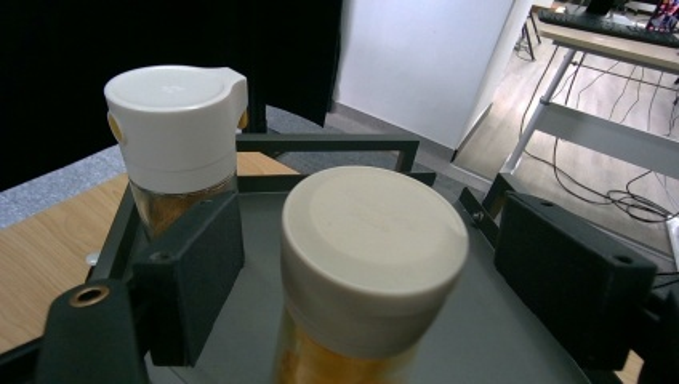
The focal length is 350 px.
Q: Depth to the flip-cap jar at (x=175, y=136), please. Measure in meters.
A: Maybe 0.149 m.
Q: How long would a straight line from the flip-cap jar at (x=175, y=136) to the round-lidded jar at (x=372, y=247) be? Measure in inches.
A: 4.2 in or so.
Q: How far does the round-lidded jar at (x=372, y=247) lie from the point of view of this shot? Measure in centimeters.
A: Looks like 8.8 cm.
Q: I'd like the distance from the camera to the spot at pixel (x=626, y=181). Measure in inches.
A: I'd estimate 77.1 in.
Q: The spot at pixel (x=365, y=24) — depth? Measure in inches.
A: It's 71.0 in away.
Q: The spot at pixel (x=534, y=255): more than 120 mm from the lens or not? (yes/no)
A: No.
